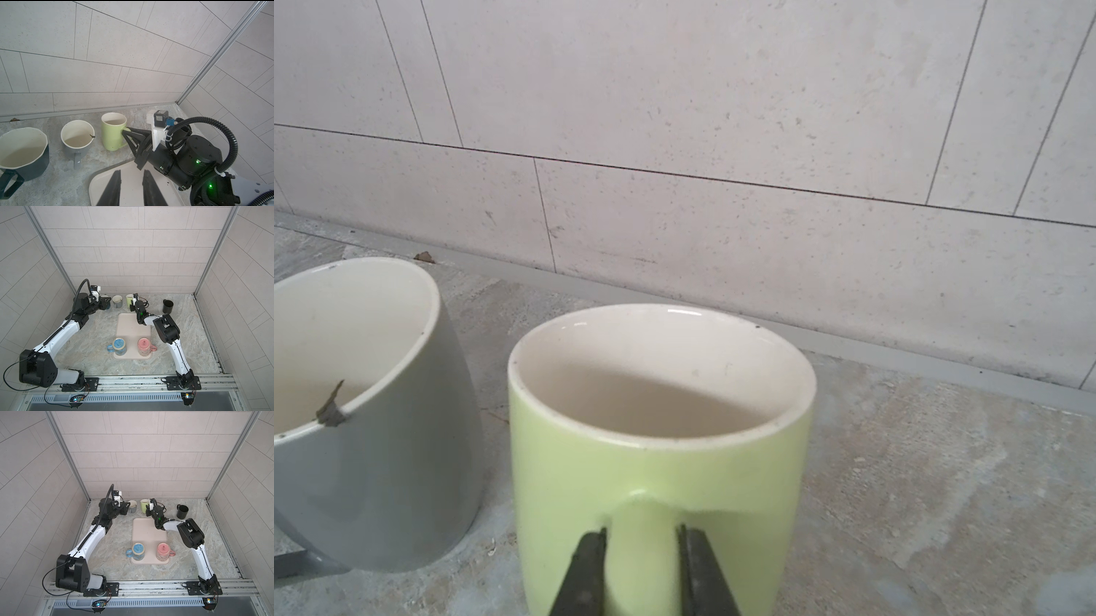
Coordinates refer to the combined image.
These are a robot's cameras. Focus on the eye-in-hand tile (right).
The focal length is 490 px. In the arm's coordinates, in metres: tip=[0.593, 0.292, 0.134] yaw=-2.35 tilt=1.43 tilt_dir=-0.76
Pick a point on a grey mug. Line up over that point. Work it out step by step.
Grey mug: pixel (331, 408)
Spot straight below the gripper: (637, 562)
Gap right in the image ≈ -0.083 m
Gap up in the image ≈ 0.043 m
Image right, in the arm's axes = (cos(yaw), sin(yaw)) = (cos(-2.35), sin(-2.35)) = (-0.703, -0.711)
Image up, in the arm's axes = (-sin(yaw), cos(yaw)) = (0.711, -0.703)
Move = gap right × image right + gap up × image up = -0.083 × (-0.703, -0.711) + 0.043 × (0.711, -0.703) = (0.089, 0.029) m
New position = tip + move = (0.593, 0.292) + (0.089, 0.029) = (0.682, 0.321) m
Distance to move = √(0.089² + 0.029²) = 0.094 m
Lined up to begin with (within 0.02 m)? 0.094 ≥ 0.02, so no
